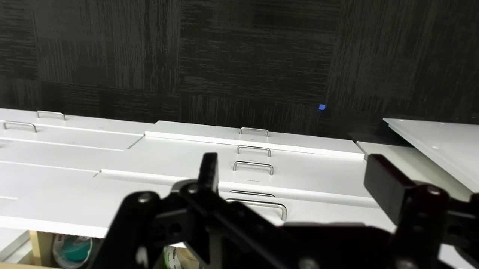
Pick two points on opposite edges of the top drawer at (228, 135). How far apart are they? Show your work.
Real size: about 77.6 cm
Edges: (149, 127), (359, 149)
Size in pixels = sqrt((359 - 149)^2 + (149 - 127)^2) = 211 px
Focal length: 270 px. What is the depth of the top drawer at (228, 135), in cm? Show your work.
Depth = focal length * real size / size in pixels = 270 * 77.6 / 211 = 99.3 cm
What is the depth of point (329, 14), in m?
1.049
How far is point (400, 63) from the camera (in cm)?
109.1
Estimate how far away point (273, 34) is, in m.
1.083
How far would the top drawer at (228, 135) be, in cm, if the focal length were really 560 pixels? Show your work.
Depth = focal length * real size / size in pixels = 560 * 77.6 / 211 = 206.0 cm
